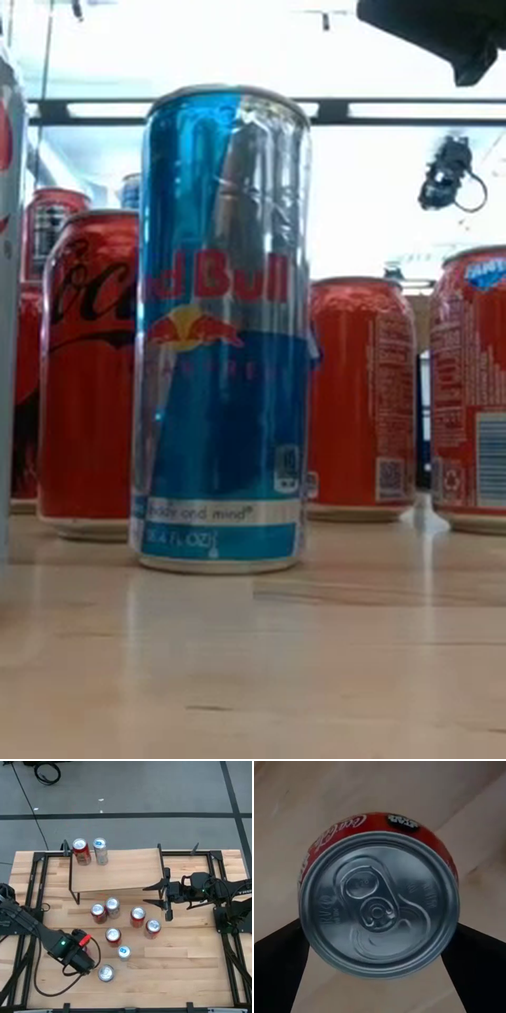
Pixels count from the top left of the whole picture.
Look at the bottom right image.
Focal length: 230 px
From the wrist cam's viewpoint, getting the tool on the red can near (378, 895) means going up.
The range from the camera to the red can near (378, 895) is 3 inches.
